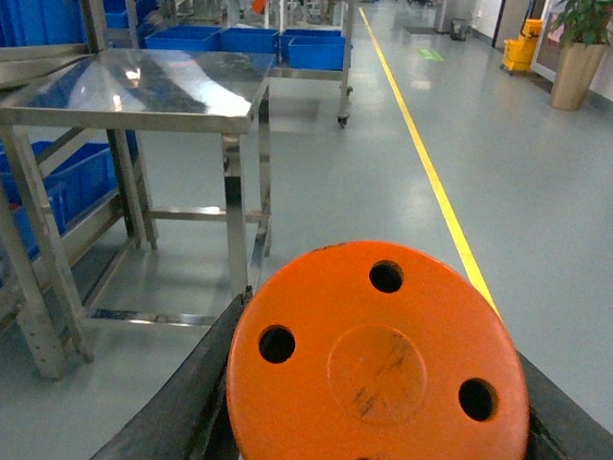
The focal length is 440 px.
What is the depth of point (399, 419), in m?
0.063
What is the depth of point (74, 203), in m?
1.473
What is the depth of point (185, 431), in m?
0.062
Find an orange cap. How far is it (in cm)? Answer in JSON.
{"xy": [377, 374], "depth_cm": 6.4}
